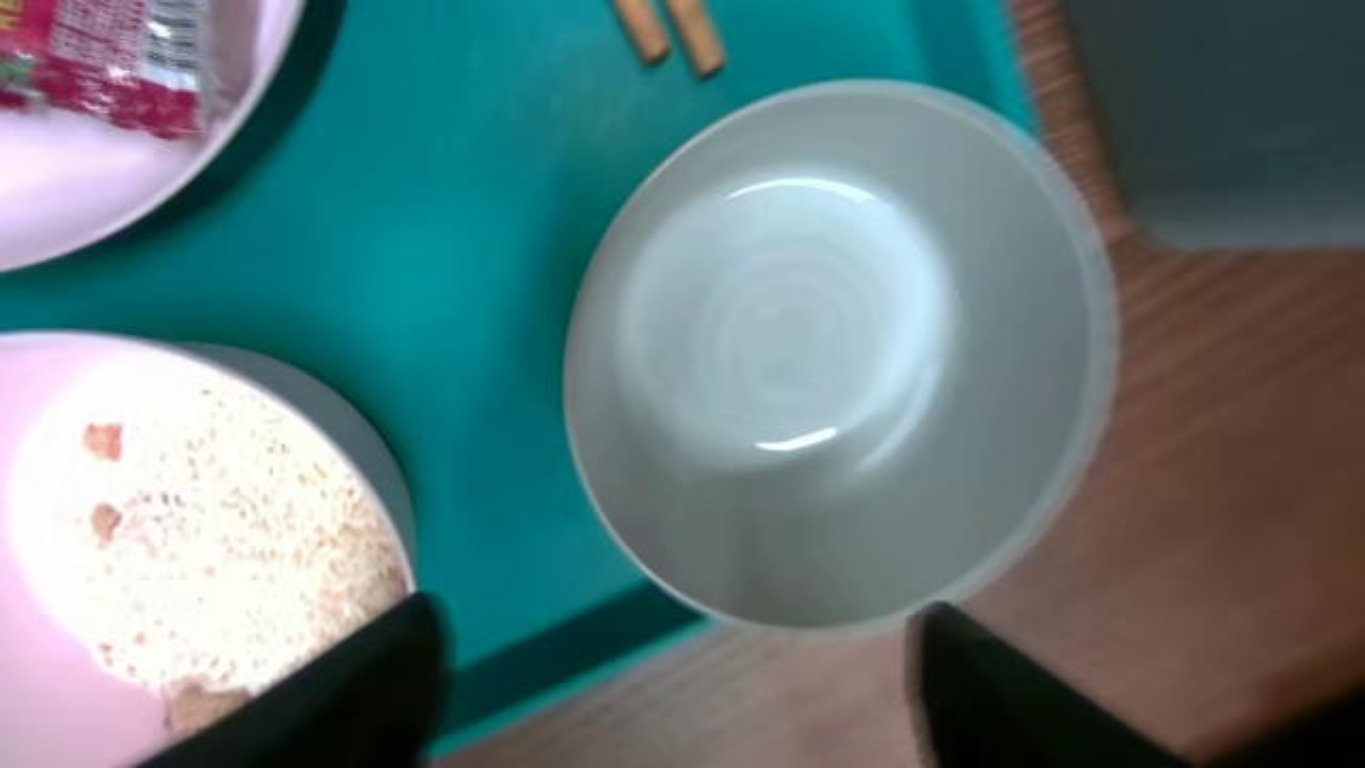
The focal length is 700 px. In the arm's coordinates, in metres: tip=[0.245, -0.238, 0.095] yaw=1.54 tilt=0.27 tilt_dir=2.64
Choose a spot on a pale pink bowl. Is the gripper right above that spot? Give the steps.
Pale pink bowl: pixel (92, 173)
Spot straight below the gripper: (641, 461)
Error right in the picture ≈ -0.127 m
Error up in the picture ≈ 0.066 m
Picture right, in the arm's axes = (cos(yaw), sin(yaw)) = (cos(1.54), sin(1.54)) = (0.031, 1.000)
Picture up, in the arm's axes = (-sin(yaw), cos(yaw)) = (-1.000, 0.031)
Move = error right · picture right + error up · picture up = -0.127 · (0.031, 1.000) + 0.066 · (-1.000, 0.031) = (-0.070, -0.125) m
New position = tip + move = (0.245, -0.238) + (-0.070, -0.125) = (0.175, -0.363) m
Distance to move = √((-0.070)² + (-0.125)²) = 0.143 m
Lined up (within 0.02 m)? 0.143 ≥ 0.02, so no
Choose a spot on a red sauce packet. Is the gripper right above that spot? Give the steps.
Red sauce packet: pixel (101, 56)
Spot straight below the gripper: (641, 461)
Error right in the picture ≈ -0.112 m
Error up in the picture ≈ 0.088 m
Picture right, in the arm's axes = (cos(yaw), sin(yaw)) = (cos(1.54), sin(1.54)) = (0.031, 1.000)
Picture up, in the arm's axes = (-sin(yaw), cos(yaw)) = (-1.000, 0.031)
Move = error right · picture right + error up · picture up = -0.112 · (0.031, 1.000) + 0.088 · (-1.000, 0.031) = (-0.091, -0.109) m
New position = tip + move = (0.245, -0.238) + (-0.091, -0.109) = (0.154, -0.347) m
Distance to move = √((-0.091)² + (-0.109)²) = 0.142 m
Lined up (within 0.02 m)? 0.142 ≥ 0.02, so no
